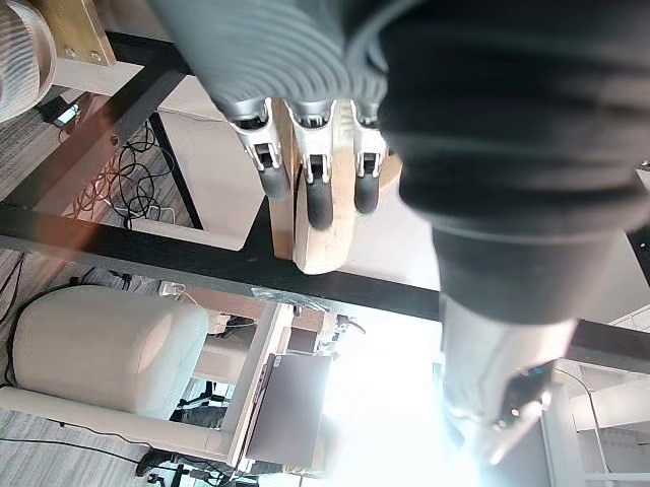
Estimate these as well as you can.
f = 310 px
- Give me the depth of the spot at pixel [301, 91].
- 6.8 centimeters
- Give me the depth of the spot at pixel [153, 402].
- 85.2 centimeters
- Give me the depth of the spot at pixel [18, 324].
- 78.0 centimeters
- Give me the depth of the spot at pixel [307, 366].
- 102.8 centimeters
- Give me the depth of the spot at pixel [610, 330].
- 19.7 centimeters
